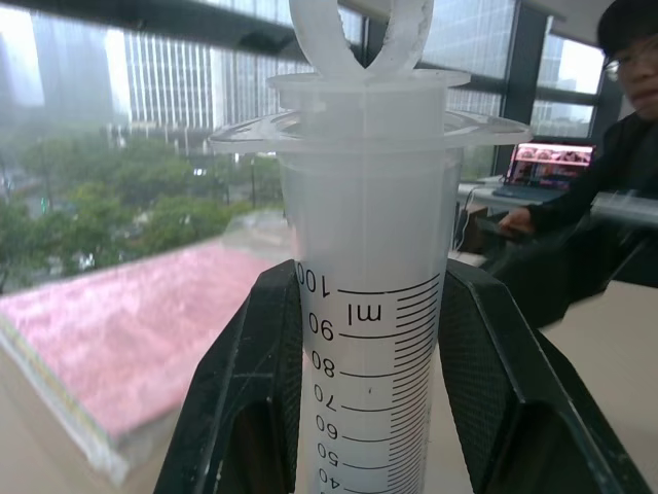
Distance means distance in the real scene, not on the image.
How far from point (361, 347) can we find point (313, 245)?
23mm

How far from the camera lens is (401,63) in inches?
2.77

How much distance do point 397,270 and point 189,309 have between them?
326mm

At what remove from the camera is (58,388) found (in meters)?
0.26

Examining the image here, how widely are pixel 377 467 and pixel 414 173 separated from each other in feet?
0.22

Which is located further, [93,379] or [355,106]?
[93,379]

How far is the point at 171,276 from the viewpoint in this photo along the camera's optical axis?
1.396 feet

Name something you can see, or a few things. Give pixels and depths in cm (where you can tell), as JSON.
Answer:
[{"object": "syringe", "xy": [366, 309], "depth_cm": 7.7}, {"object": "person", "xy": [617, 153]}]

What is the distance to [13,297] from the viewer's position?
1.198ft

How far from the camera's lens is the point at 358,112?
0.218 ft

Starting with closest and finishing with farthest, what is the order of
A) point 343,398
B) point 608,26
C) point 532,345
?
point 532,345, point 343,398, point 608,26

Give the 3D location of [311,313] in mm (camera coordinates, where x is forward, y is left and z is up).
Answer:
(84, 4, -14)

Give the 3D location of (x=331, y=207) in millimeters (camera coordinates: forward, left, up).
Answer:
(72, 0, 7)

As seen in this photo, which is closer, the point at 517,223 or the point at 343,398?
the point at 343,398

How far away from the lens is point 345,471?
0.09 meters

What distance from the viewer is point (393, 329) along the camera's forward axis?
79 mm

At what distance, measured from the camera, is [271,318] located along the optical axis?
72 millimetres

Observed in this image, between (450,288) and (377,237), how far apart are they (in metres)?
0.03
